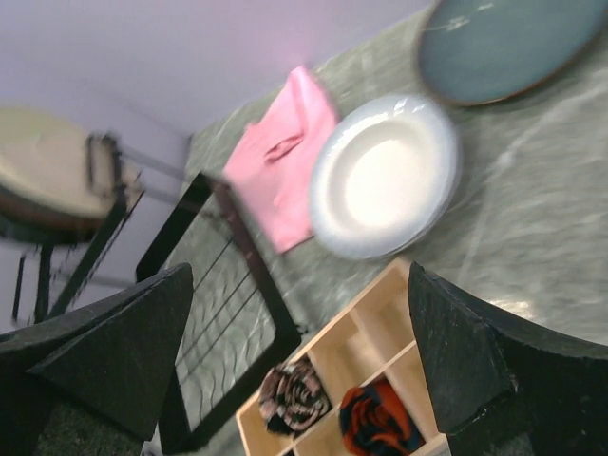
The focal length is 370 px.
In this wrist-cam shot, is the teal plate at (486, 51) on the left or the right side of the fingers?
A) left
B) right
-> B) right
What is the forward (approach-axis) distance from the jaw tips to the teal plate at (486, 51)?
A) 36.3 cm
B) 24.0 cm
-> A) 36.3 cm
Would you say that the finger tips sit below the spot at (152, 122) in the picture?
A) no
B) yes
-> B) yes
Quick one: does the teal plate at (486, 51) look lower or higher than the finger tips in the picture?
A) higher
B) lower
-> A) higher
